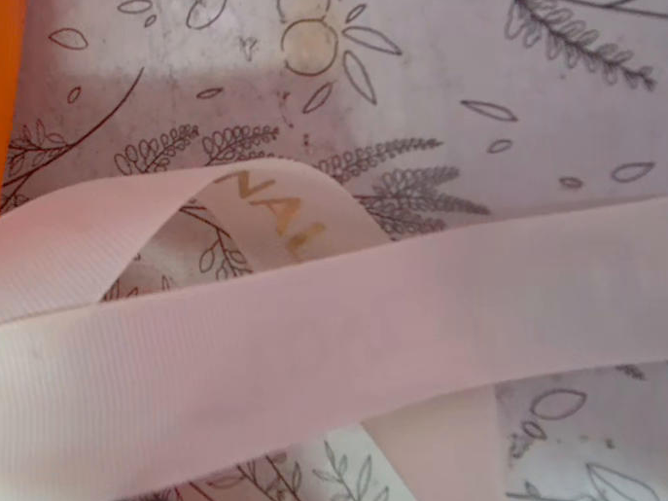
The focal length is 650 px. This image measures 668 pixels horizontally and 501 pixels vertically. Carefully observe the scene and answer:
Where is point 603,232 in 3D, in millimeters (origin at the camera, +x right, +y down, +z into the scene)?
(43, -4, 129)

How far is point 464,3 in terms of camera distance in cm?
12.4

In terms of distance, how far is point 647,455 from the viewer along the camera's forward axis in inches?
5.46

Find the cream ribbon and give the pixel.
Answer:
(129, 372)

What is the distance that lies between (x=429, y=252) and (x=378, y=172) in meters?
0.017

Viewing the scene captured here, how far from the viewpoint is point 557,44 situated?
125mm

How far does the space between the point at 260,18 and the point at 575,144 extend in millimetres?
59

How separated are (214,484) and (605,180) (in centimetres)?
9.3

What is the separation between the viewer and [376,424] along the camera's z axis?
134 mm

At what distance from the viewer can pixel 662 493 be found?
0.140m

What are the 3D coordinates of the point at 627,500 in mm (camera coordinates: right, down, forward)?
(48, 40, 141)

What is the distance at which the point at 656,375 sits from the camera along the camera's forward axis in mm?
136

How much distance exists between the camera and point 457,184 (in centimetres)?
13.1

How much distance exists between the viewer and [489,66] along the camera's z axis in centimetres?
12.6
